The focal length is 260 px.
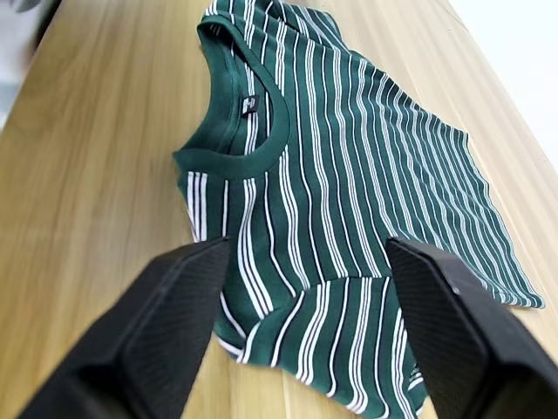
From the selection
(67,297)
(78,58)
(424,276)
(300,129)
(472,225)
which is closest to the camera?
(424,276)

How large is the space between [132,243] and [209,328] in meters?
0.080

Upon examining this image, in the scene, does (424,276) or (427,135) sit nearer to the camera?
(424,276)

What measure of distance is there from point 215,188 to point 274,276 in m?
0.066

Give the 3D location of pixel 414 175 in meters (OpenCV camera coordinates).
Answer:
(0.152, -0.058, 0.315)

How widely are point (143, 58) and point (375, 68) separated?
28.8 centimetres

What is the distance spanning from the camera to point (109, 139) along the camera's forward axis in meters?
0.151

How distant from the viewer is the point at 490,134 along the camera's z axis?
52.9 cm

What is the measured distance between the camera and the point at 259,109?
219 mm

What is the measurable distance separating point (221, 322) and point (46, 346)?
0.232 ft

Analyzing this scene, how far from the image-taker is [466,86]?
1.879 feet

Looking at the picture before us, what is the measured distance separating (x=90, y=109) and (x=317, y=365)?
19.9cm

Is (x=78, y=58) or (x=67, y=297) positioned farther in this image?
(x=78, y=58)

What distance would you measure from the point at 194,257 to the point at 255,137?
15.4cm

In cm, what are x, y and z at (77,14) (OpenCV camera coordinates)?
(-14.0, -14.1, 17.4)

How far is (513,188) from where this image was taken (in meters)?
0.476

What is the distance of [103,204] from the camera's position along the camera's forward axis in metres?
0.136

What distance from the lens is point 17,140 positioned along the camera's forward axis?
0.416ft

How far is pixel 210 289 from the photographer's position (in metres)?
0.083

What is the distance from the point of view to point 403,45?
47.9cm

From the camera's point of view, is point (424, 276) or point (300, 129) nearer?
point (424, 276)

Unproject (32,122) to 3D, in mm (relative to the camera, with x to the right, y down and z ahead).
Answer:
(-130, -52, 134)

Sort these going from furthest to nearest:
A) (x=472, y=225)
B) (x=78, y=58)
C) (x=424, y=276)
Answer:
1. (x=472, y=225)
2. (x=78, y=58)
3. (x=424, y=276)
